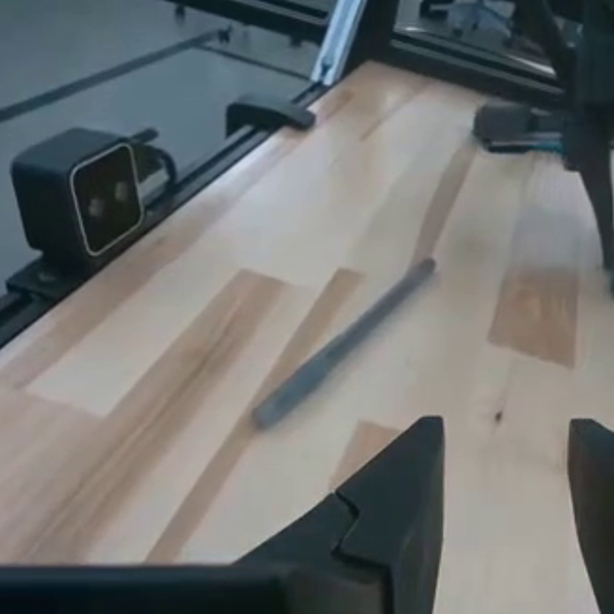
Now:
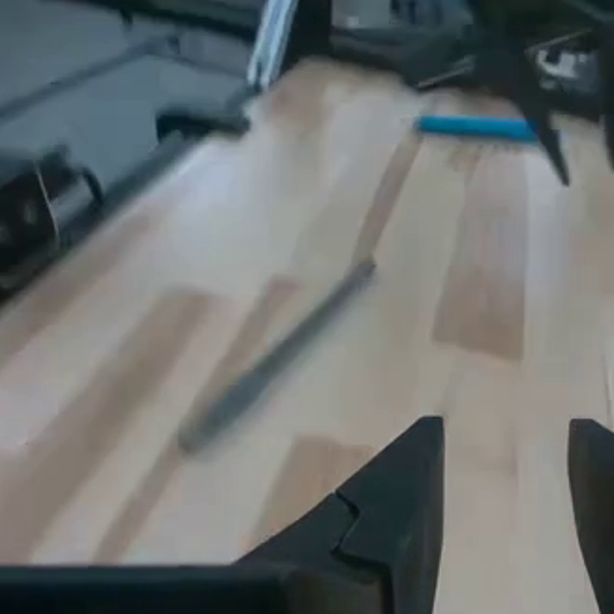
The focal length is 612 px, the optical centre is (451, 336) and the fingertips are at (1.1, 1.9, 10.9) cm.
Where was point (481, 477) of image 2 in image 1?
[530, 476]
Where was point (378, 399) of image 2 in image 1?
[438, 392]
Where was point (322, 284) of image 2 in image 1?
[384, 279]
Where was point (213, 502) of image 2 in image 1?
[282, 476]
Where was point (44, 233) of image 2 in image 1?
[131, 211]
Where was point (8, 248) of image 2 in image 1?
[100, 222]
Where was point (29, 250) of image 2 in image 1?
[117, 226]
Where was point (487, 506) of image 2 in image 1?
[534, 503]
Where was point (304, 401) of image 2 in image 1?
[369, 388]
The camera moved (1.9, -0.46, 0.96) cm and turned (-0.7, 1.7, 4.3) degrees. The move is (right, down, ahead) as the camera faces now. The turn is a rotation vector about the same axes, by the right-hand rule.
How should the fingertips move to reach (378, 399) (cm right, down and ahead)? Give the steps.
Match in image 1: (438, 392)
Lens distortion: small
Without the rotation = (438, 392) rotated by (0.7, -1.7, -4.3) degrees = (424, 386)
Disparity in x = 424 − 378 = 46 px
Pixels from centre = 424 − 451 = -27 px
Depth = (focal length × move right − pixels from centre × move ahead) ÷ disparity = (612 × 1.9 − (-27) × 0.96) ÷ 46 = (1162.8 − (-25.92)) ÷ 46 = 1188.72 ÷ 46 = 25.8 cm
Right of the camera = (x − centre x) × depth ÷ focal length = (378 − 451) × 25.8 ÷ 612 = -3.1 cm
Down from the camera = (y − centre y) × depth ÷ focal length = (399 − 336) × 25.8 ÷ 612 = 2.7 cm
From the fingertips = (right, down, depth) − fingertips = (-3.1, 2.7, 25.8) − (1.1, 1.9, 10.9) = (-4.2, 0.8, 14.9) cm
Is that point where the fingertips would close? no
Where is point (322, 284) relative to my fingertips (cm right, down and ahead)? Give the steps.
Match in image 1: (384, 279)
Lens distortion: small
Without the rotation = (384, 279) rotated by (0.7, -1.7, -4.3) degrees = (361, 277)
Disparity in x = 361 − 322 = 39 px
Pixels from centre = 361 − 451 = -90 px
Depth = (focal length × move right − pixels from centre × move ahead) ÷ disparity = (612 × 1.9 − (-90) × 0.96) ÷ 39 = (1162.8 − (-86.4)) ÷ 39 = 1249.2 ÷ 39 = 32.0 cm
Right of the camera = (x − centre x) × depth ÷ focal length = (322 − 451) × 32.0 ÷ 612 = -6.7 cm
Down from the camera = (y − centre y) × depth ÷ focal length = (284 − 336) × 32.0 ÷ 612 = -2.7 cm
From the fingertips = (right, down, depth) − fingertips = (-6.7, -2.7, 32.0) − (1.1, 1.9, 10.9) = (-7.8, -4.6, 21.1) cm
Is that point where the fingertips would close? no
